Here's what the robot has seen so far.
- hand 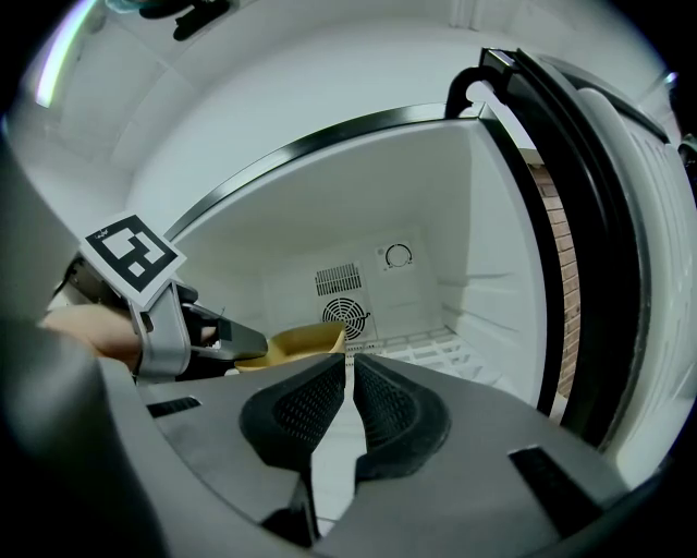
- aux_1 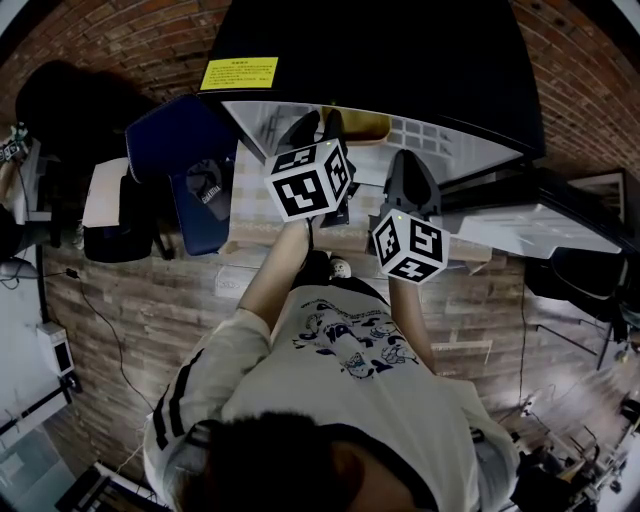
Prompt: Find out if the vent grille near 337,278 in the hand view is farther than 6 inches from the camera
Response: yep

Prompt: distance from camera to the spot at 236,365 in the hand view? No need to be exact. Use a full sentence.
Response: Relative to the camera, the spot at 236,365 in the hand view sits at a depth of 5 inches.

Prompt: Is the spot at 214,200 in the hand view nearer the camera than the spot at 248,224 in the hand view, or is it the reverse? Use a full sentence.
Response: When the spot at 214,200 in the hand view and the spot at 248,224 in the hand view are compared by distance to the camera, the closer is the spot at 214,200 in the hand view.

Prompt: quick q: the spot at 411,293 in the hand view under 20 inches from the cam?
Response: yep

